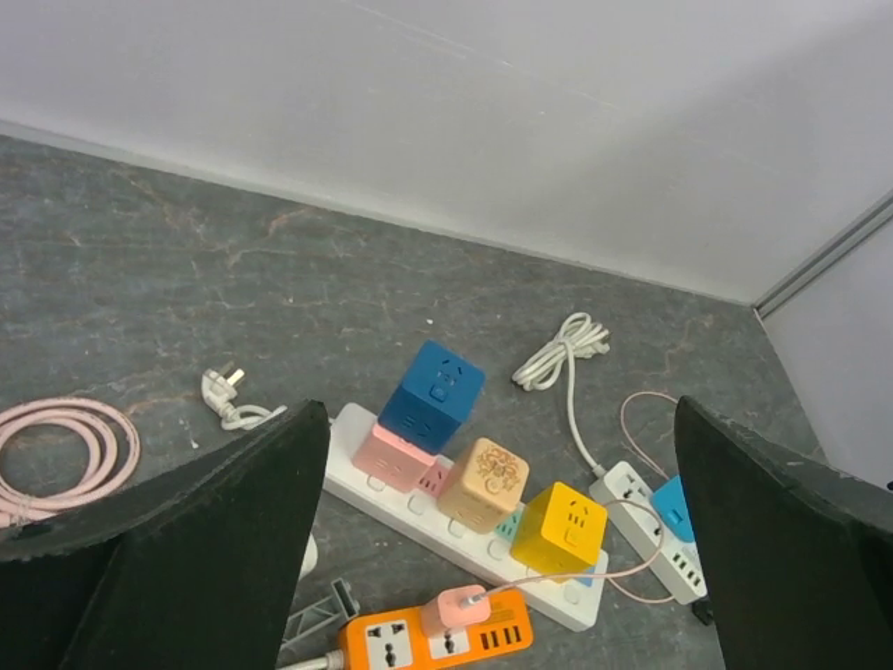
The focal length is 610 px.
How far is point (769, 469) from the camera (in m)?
0.097
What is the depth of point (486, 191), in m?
0.791
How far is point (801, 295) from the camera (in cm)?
105.4
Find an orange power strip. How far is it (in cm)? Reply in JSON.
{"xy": [387, 642], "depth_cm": 46.5}
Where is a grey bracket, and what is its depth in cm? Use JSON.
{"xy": [338, 607], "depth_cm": 46.8}
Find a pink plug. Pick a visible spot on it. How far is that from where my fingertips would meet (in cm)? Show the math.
Where the fingertips would meet: at (498, 413), depth ≈ 14.9 cm
Pink plug: at (449, 613), depth ≈ 45.6 cm
Forward = object depth − fingertip depth = 45.6 − 14.9 = 30.7 cm
Right of the fingertips ≈ -4.1 cm
Down from the fingertips ≈ 19.1 cm
Straight-line distance = √(forward² + right² + down²) = √(30.7² + (-4.1)² + 19.1²) = 36.4 cm
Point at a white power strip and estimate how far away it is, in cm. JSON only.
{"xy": [564, 600], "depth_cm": 55.1}
